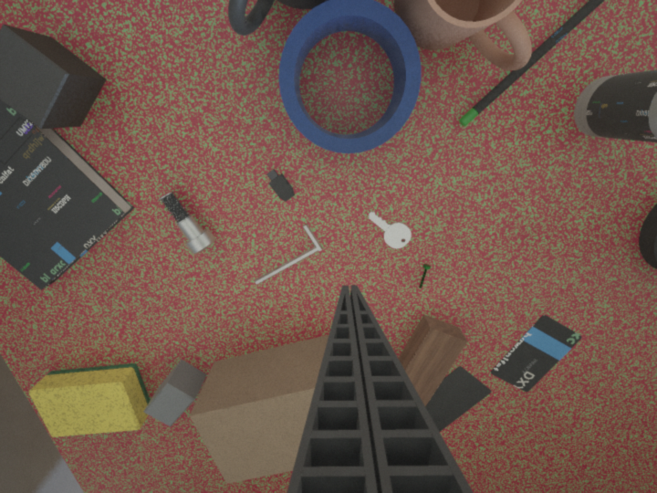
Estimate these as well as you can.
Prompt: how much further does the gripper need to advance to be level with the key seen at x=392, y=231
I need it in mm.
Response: 166 mm

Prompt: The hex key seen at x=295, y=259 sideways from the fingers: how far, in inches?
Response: left: 1.6 in

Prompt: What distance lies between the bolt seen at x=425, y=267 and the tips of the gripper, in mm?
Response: 195 mm

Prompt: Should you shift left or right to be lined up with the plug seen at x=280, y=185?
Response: left

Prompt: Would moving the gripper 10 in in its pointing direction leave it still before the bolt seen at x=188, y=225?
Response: no

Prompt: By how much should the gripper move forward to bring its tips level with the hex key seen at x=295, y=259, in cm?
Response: 16.4 cm

